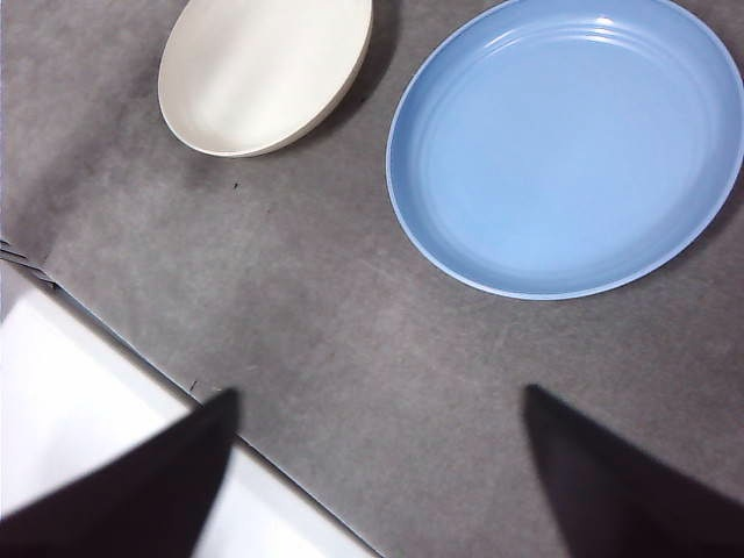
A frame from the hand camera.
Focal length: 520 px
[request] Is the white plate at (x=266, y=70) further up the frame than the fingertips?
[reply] Yes.
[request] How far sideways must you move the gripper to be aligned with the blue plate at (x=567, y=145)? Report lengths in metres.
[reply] 0.115 metres to the right.
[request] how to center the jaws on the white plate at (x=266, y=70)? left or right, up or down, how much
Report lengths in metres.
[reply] 0.094 metres to the left, 0.074 metres up.
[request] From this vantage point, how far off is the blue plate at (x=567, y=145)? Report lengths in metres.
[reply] Around 0.326 metres.
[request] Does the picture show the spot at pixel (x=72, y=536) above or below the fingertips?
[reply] Below.
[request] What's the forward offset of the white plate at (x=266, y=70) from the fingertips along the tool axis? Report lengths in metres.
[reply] Around 0.360 metres.
